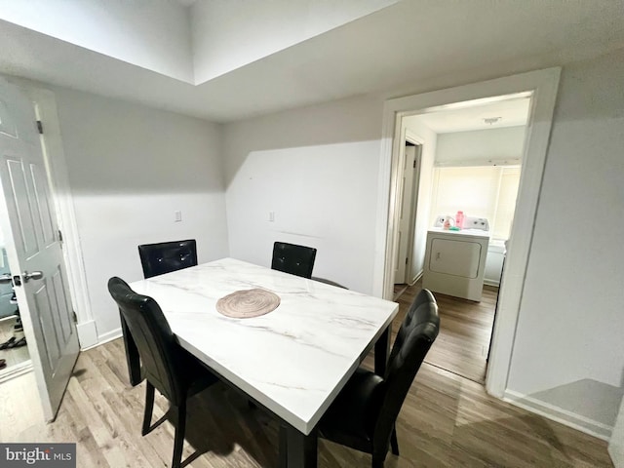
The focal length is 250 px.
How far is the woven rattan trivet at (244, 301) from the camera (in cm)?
143.2
